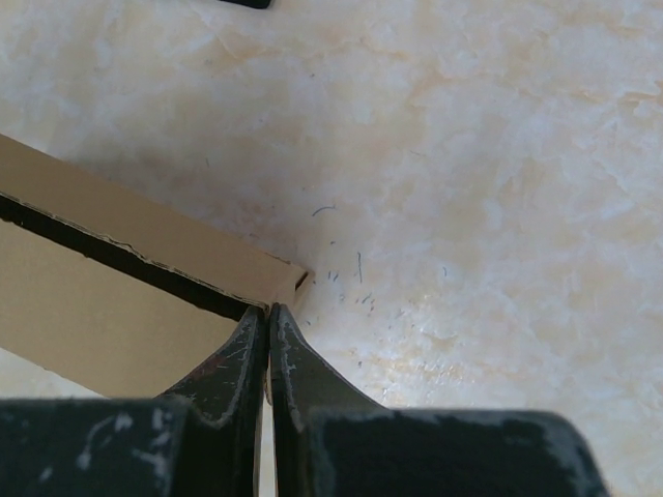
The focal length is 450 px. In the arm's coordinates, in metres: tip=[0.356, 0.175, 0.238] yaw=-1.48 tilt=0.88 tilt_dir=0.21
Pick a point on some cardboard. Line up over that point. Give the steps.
Cardboard: pixel (16, 245)
Where the gripper would land: (312, 276)
Offset right in the picture ≈ -0.114 m
Offset up in the picture ≈ 0.022 m
Picture right, in the arm's axes = (cos(yaw), sin(yaw)) = (cos(-1.48), sin(-1.48)) = (0.091, -0.996)
Picture up, in the arm's axes = (-sin(yaw), cos(yaw)) = (0.996, 0.091)
Move = offset right × picture right + offset up × picture up = -0.114 × (0.091, -0.996) + 0.022 × (0.996, 0.091) = (0.012, 0.116) m
New position = tip + move = (0.356, 0.175) + (0.012, 0.116) = (0.368, 0.291) m
Length of the move = √(0.012² + 0.116²) = 0.117 m
Lined up before the move (within 0.02 m)? 0.117 ≥ 0.02, so no
